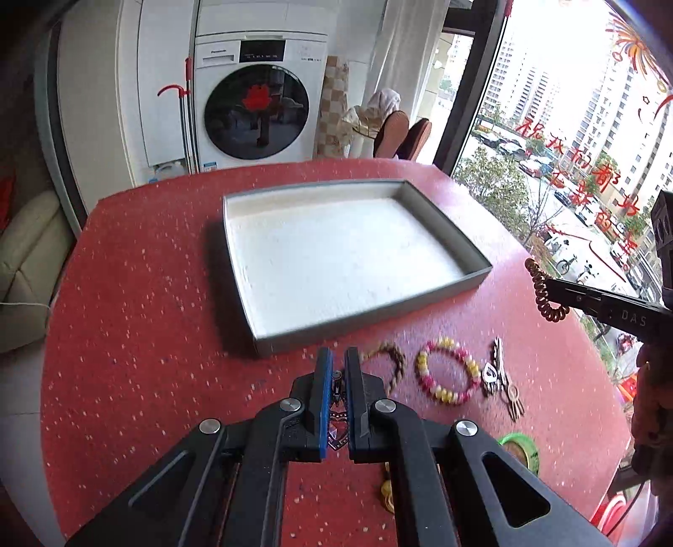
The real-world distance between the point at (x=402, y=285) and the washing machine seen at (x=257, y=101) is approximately 111.2 centimetres.
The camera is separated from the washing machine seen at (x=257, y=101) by 89.8 centimetres.
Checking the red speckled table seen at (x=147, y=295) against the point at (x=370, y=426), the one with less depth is the point at (x=370, y=426).
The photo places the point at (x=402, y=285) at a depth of 29.2 centimetres.
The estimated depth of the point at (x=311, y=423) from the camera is 6.9 centimetres.
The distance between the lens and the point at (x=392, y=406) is 7.4 centimetres.
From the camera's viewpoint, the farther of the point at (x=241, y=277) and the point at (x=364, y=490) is the point at (x=241, y=277).
